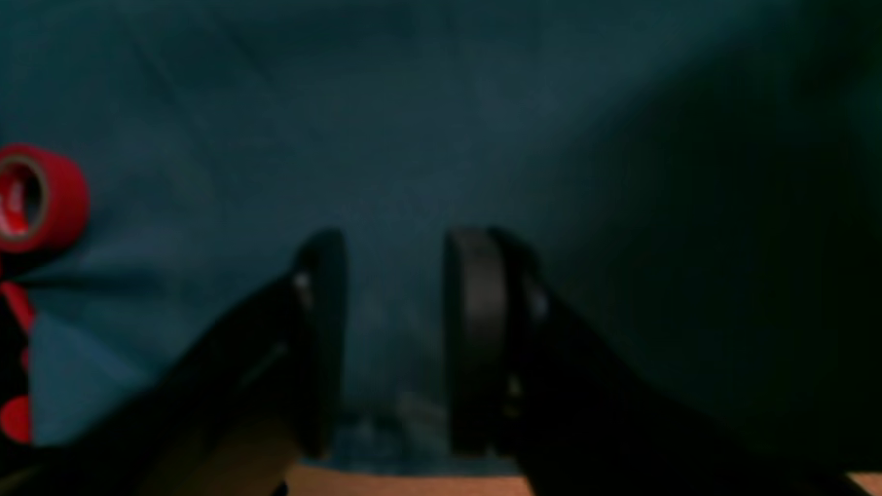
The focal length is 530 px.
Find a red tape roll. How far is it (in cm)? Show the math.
Pixel: (32, 202)
Edges: (33, 147), (33, 251)
Size in pixels = 251 - 147 = 104 px
Real size ~ 4.5 cm
Distance from the camera = focal length * real size / size in pixels = 530 * 4.5 / 104 = 22.9 cm
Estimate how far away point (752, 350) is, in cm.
15.5
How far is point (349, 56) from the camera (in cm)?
18.8
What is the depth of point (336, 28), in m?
0.188
